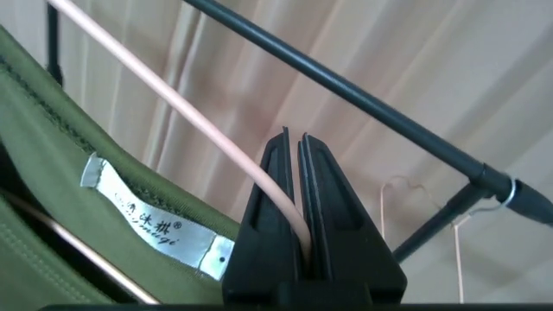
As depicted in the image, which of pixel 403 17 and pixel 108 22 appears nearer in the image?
pixel 403 17

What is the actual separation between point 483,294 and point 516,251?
0.156 m

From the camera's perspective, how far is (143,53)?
71.0 centimetres

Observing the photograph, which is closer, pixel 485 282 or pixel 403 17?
pixel 403 17

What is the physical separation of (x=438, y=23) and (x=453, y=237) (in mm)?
462

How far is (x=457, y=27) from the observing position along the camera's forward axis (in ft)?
1.491

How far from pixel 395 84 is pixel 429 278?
0.516m

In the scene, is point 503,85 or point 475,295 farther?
point 475,295

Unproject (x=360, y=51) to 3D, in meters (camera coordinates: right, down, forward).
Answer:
(0.160, -0.201, 0.531)

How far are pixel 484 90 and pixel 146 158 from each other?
35.78 inches

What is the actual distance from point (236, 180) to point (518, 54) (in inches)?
26.29

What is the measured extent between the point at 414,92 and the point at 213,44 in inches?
17.22

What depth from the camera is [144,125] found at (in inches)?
32.90

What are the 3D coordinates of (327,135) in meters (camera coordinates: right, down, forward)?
(0.116, -0.049, 0.634)

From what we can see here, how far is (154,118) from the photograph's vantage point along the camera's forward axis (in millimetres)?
812

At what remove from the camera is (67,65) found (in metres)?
0.832

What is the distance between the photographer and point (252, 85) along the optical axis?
64.9 centimetres

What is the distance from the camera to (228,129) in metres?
0.738

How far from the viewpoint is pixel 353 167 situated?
0.644m

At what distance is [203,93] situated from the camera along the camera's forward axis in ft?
2.326

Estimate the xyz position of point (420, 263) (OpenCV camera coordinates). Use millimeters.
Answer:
(363, 270, 704)
